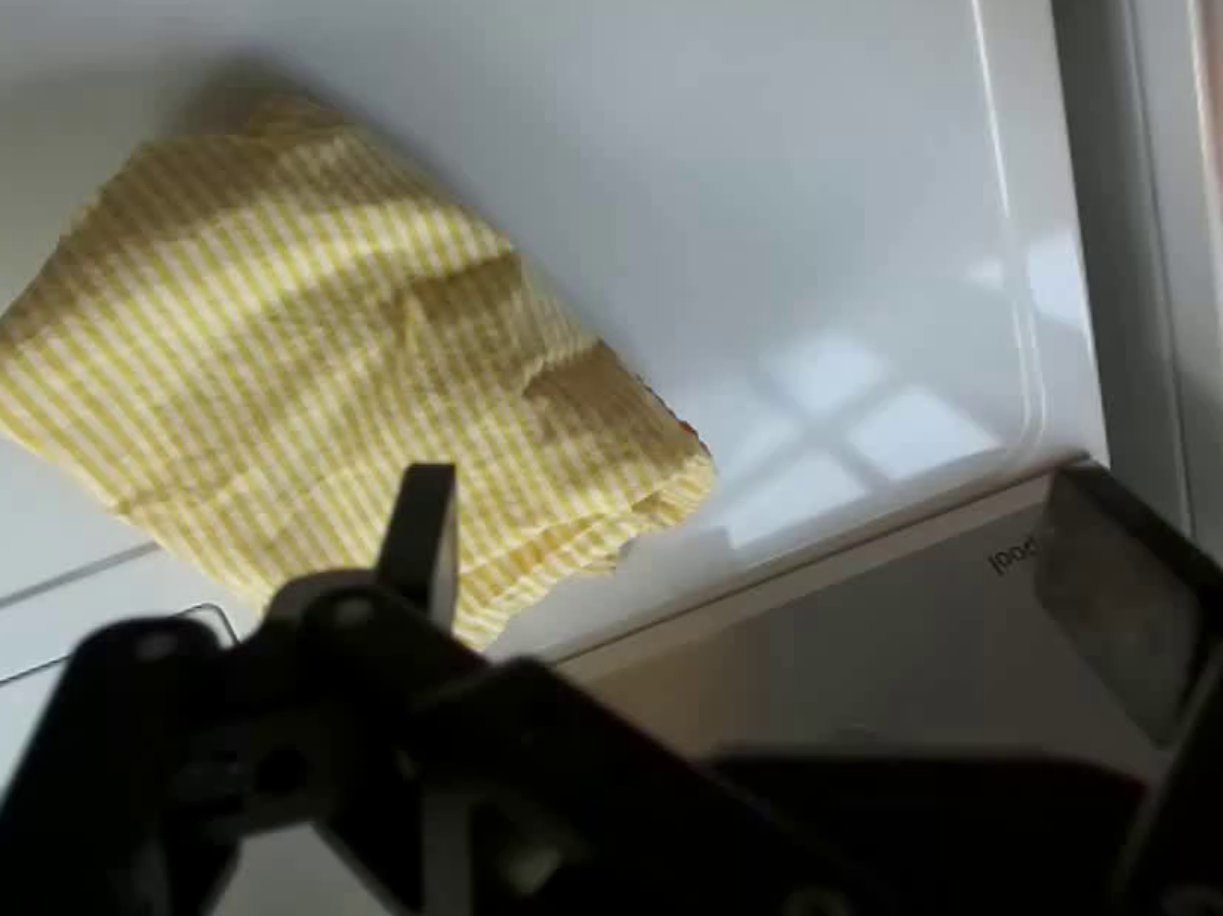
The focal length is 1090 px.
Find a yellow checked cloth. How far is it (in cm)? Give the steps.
Pixel: (279, 333)
Edge pixels: (83, 211), (558, 579)
Size in the image = √((558 − 83)² + (579 − 211)²) = 601 px
Actual size ≈ 22.7 cm
Distance = focal length × actual size / size in the image = 1090 × 22.7 / 601 = 41.2 cm
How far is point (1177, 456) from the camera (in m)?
0.61
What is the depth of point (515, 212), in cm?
46.5
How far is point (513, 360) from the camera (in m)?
0.42
